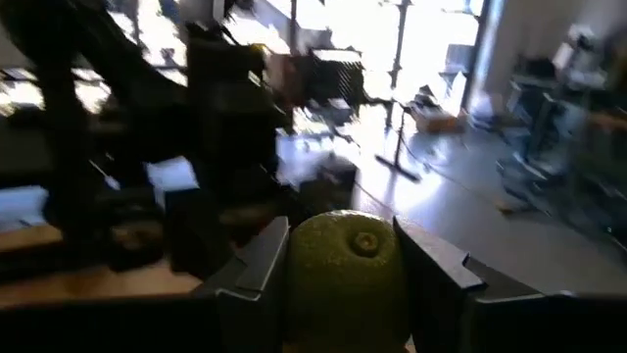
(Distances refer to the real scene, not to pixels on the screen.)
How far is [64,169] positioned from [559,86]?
400.7cm

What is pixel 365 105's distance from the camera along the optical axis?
274.7 centimetres

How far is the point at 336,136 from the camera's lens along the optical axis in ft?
13.455

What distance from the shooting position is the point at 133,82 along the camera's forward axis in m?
0.316

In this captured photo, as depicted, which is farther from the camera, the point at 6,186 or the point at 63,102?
the point at 6,186

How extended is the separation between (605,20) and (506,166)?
1588mm

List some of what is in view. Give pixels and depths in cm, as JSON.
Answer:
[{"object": "lime", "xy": [342, 265], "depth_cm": 8.3}]

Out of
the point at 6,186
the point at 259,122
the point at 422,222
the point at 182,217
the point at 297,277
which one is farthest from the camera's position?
the point at 422,222

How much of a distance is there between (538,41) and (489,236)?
10.885 feet

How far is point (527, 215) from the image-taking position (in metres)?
2.699

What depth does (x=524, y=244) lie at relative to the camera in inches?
89.80

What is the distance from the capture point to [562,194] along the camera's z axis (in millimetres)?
2966

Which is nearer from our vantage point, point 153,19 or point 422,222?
point 422,222

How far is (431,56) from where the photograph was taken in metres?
4.823

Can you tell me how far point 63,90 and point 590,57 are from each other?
12.790ft

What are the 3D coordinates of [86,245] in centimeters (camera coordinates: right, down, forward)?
(-40.2, 11.6, 54.1)

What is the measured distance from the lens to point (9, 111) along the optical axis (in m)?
1.032

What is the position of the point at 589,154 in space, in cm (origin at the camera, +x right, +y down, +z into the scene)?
(229.0, -19.9, 268.1)
